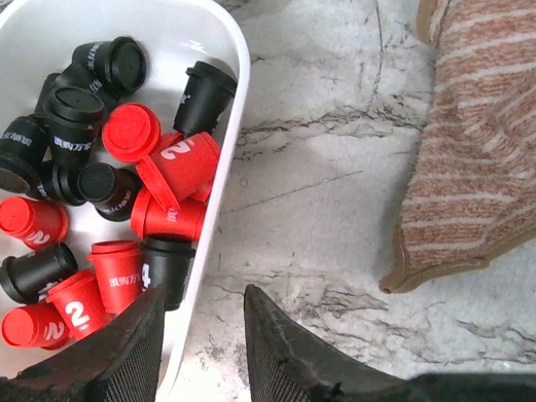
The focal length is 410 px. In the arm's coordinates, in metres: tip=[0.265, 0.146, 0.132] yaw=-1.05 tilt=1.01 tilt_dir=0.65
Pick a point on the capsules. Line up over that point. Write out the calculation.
Capsules: at (115, 175)
Going straight down, the gripper lands at: (239, 298)
Offset right in the image ≈ -0.067 m
Offset up in the image ≈ 0.073 m
Image right, in the arm's axes = (cos(yaw), sin(yaw)) = (cos(-1.05), sin(-1.05)) = (0.498, -0.867)
Image up, in the arm's axes = (-sin(yaw), cos(yaw)) = (0.867, 0.498)
Move = offset right · image right + offset up · image up = -0.067 · (0.498, -0.867) + 0.073 · (0.867, 0.498) = (0.030, 0.094) m
New position = tip + move = (0.265, 0.146) + (0.030, 0.094) = (0.295, 0.240) m
Length of the move = √(0.030² + 0.094²) = 0.099 m
Lined up to begin with (within 0.02 m)? 0.099 ≥ 0.02, so no
